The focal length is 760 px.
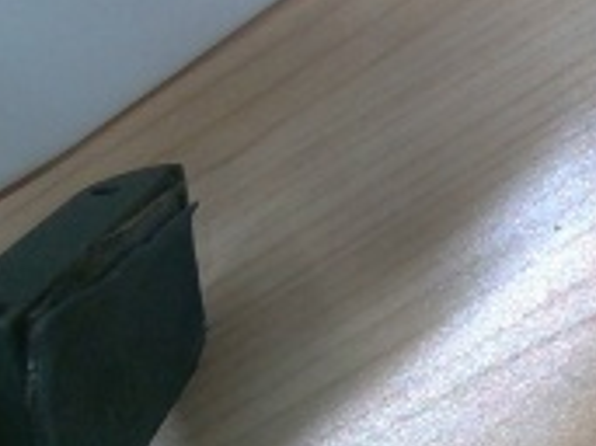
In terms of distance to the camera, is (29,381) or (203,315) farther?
(203,315)

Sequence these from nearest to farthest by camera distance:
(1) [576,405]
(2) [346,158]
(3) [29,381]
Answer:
1. (3) [29,381]
2. (1) [576,405]
3. (2) [346,158]

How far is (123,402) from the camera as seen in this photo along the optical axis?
0.270 feet

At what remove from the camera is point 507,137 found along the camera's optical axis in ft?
0.371

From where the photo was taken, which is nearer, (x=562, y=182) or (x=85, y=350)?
(x=85, y=350)

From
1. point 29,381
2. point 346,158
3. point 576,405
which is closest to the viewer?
point 29,381

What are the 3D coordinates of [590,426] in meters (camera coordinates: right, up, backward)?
(0.038, -0.027, -0.094)

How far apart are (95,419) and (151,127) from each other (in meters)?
0.057

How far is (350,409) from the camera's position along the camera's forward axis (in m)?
0.101

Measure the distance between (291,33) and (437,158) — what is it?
3.3 centimetres

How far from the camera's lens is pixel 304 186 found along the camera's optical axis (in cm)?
11.5

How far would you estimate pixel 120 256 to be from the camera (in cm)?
8.3

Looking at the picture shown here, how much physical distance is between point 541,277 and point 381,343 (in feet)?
0.081

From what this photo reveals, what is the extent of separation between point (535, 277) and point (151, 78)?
65 millimetres

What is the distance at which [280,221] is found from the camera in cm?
11.3

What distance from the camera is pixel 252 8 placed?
0.125 m

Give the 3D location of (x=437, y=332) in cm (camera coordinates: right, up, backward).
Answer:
(1.9, -1.5, -10.3)

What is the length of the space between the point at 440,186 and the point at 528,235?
1.5cm

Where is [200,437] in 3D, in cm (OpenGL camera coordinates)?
(-1.2, -2.8, -10.3)

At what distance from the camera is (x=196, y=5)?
0.117 metres

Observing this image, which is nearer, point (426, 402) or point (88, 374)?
point (88, 374)

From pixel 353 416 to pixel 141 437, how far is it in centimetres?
2.8

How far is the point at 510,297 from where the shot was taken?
4.05 inches
